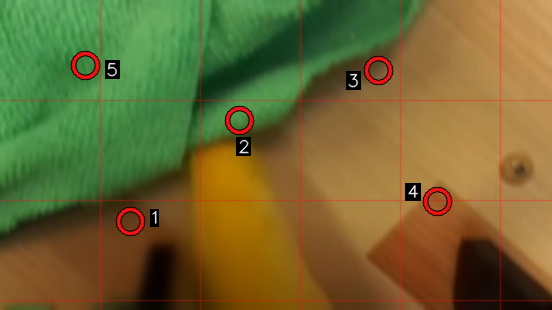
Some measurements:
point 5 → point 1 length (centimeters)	4.9
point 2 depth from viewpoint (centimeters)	15.5
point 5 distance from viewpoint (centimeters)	15.1
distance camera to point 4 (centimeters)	17.3
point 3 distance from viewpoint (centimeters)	16.9
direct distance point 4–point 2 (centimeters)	6.3
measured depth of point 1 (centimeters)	17.4
